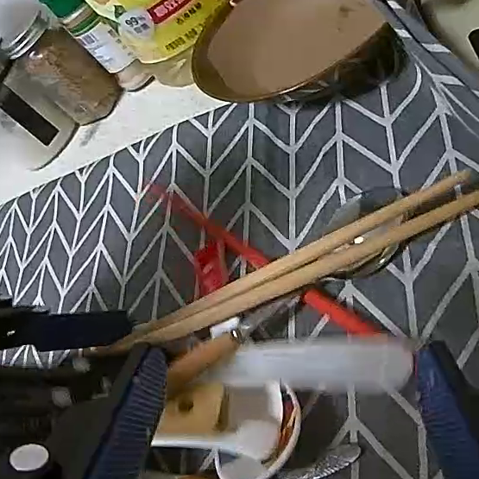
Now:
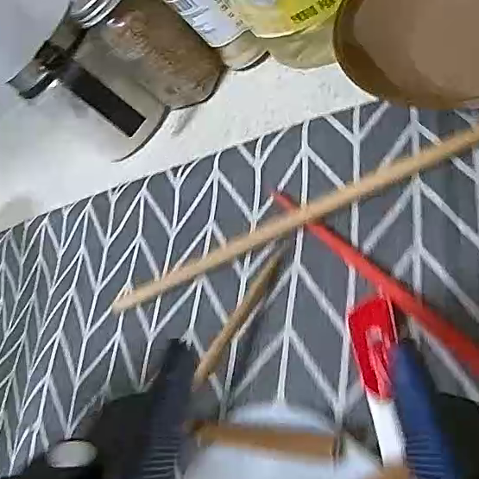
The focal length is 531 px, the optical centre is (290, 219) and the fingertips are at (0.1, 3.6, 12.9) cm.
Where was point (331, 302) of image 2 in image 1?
[188, 248]
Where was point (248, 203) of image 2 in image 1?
[133, 188]
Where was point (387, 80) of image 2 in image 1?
[229, 88]
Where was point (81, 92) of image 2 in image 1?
[9, 110]
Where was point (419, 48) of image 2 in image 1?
[259, 64]
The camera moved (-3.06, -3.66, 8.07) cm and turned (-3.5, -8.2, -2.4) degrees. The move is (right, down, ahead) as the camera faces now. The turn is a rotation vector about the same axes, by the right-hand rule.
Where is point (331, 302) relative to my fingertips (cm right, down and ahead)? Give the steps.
Same point in image 1: (188, 248)
Lens distortion: small
Without the rotation = (188, 248) rotated by (3.5, 8.2, 2.4) degrees = (265, 213)
Disparity in y = 213 - 302 = -89 px
Pixels from centre = 213 - 219 = -6 px
Depth = (focal length * move down - pixels from centre * move ahead) / disparity = (531 * (-3.66) - (-6) * 8.07) / (-89) = (-1943.46 - (-48.42)) / (-89) = -1895.04 / (-89) = 21.3 cm
Right of the camera = (x - centre x) * depth / focal length = (331 - 290) * 21.3 / 531 = 1.6 cm
Down from the camera = (y - centre y) * depth / focal length = (302 - 219) * 21.3 / 531 = 3.3 cm
Offset = (right, down, depth) - fingertips = (1.6, 3.3, 21.3) - (0.1, 3.6, 12.9) = (1.5, -0.3, 8.4) cm
Is that point where the fingertips would close? no
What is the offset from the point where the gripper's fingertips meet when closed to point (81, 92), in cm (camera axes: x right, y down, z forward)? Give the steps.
Same point in image 1: (9, 110)
Lens distortion: too large to triangulate
Depth ≈ 29.0 cm
Right of the camera ≈ -12.4 cm
Down from the camera ≈ -7.5 cm
Offset = (right, down, depth) - fingertips = (-12.4, -7.5, 29.0) - (0.1, 3.6, 12.9) = (-12.5, -11.1, 16.1) cm
Is that point where the fingertips would close? no
